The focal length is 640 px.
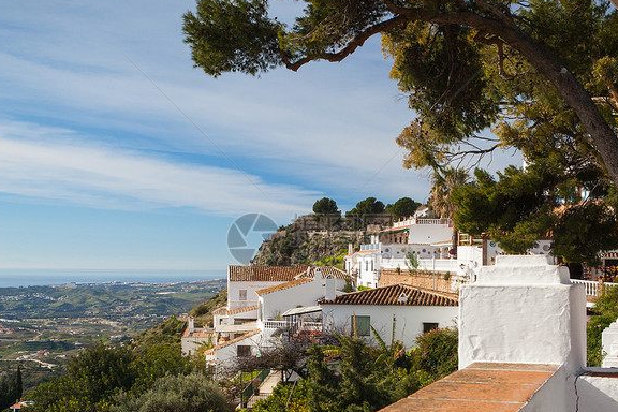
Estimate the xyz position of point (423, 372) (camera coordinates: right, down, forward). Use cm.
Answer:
(331, 484, 1819)

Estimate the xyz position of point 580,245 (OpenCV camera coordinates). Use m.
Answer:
(4.79, 0.69, 11.17)

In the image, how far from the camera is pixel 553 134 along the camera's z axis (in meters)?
10.6

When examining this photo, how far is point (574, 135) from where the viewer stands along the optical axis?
10.2 metres

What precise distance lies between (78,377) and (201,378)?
4.65 meters

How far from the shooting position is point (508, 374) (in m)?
2.41

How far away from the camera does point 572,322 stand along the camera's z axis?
2.70 meters

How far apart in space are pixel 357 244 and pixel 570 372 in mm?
71089

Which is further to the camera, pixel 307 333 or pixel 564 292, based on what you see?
pixel 307 333

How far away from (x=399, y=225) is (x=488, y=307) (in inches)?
2450

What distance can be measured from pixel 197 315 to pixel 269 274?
59.7 feet

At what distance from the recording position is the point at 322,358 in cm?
1711

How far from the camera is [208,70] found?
883 centimetres

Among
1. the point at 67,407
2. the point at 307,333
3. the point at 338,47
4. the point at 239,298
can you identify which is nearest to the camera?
the point at 338,47

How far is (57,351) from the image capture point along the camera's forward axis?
61567 millimetres

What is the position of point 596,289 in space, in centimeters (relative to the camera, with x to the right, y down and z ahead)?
(890, 259, 1959)

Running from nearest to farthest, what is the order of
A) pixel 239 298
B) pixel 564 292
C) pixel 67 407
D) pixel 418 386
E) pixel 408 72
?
pixel 564 292
pixel 408 72
pixel 418 386
pixel 67 407
pixel 239 298

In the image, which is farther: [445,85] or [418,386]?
[418,386]

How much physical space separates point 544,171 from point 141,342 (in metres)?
40.2

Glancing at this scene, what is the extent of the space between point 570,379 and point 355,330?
2187 centimetres

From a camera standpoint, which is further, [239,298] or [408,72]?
[239,298]

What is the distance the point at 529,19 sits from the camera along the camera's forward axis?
9281 mm

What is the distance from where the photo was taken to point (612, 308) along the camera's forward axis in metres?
16.7
